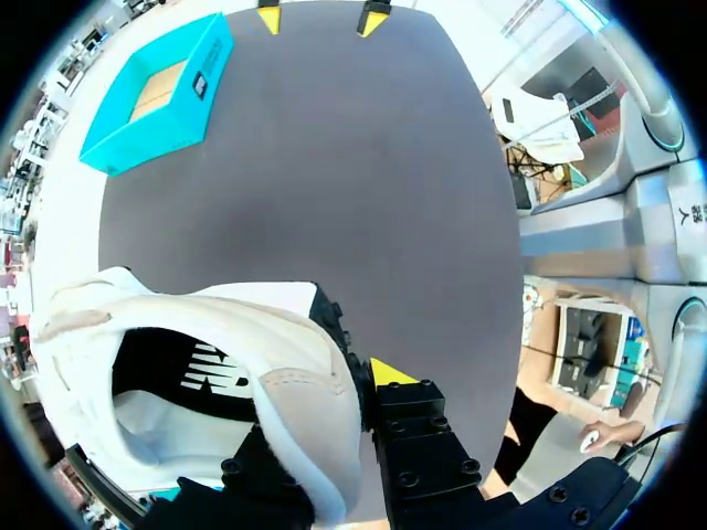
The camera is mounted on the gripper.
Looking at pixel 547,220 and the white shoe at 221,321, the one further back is pixel 547,220.
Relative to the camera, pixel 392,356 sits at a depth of 15 in.
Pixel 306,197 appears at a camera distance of 14 in.
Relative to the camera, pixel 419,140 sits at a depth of 15 in.
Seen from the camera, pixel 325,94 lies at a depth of 14 in.
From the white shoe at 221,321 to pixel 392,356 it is 14 in.
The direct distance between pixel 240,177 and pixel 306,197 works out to 5 in.
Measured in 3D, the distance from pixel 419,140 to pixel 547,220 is 23 in.
